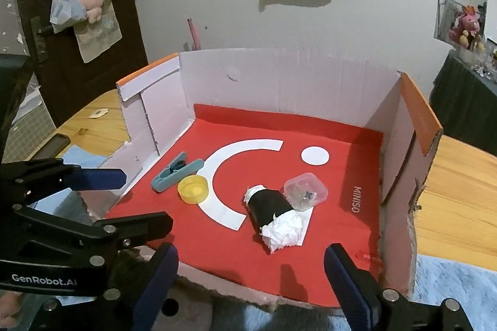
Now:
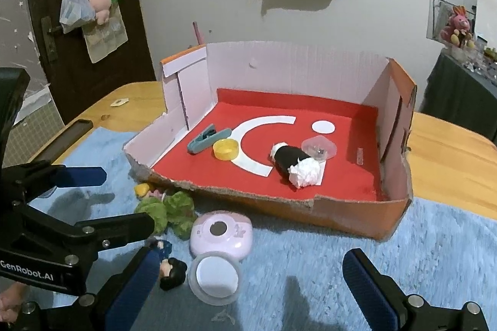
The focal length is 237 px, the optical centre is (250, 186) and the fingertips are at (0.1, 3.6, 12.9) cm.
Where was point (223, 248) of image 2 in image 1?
[175, 330]
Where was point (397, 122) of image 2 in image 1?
[407, 162]
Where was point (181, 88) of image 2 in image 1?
[146, 110]
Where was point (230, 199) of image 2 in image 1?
[182, 282]
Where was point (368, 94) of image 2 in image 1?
[373, 114]
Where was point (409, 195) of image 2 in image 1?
[409, 288]
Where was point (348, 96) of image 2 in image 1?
[348, 116]
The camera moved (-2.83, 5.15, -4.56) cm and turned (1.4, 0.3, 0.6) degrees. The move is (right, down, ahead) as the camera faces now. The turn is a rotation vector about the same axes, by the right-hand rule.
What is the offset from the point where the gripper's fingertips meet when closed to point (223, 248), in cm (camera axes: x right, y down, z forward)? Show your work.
Match in image 1: (175, 330)
Lens distortion: too large to triangulate
Depth by eye ≈ 16.8 cm
Right of the camera ≈ -2.0 cm
Down from the camera ≈ 4.6 cm
Offset = (right, down, depth) − fingertips = (-2.0, 4.6, 16.8) − (0.1, 3.6, 12.9) = (-2.1, 1.0, 3.9) cm
Between the fingers? no
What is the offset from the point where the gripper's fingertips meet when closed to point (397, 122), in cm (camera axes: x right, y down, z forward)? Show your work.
Match in image 1: (407, 162)
Lens distortion: too large to triangulate
Depth by eye ≈ 20.8 cm
Right of the camera ≈ 15.6 cm
Down from the camera ≈ -6.7 cm
Offset = (right, down, depth) − fingertips = (15.6, -6.7, 20.8) − (0.1, 3.6, 12.9) = (15.5, -10.3, 7.9) cm
Between the fingers? no
